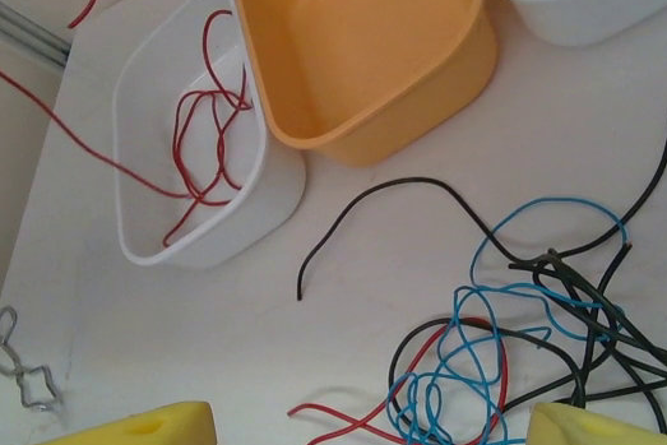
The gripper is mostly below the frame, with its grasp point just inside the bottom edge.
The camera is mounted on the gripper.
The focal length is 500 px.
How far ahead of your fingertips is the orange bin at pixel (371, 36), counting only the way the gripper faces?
36.9 centimeters

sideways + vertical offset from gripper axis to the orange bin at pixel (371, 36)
0.1 centimeters to the right, 4.5 centimeters up

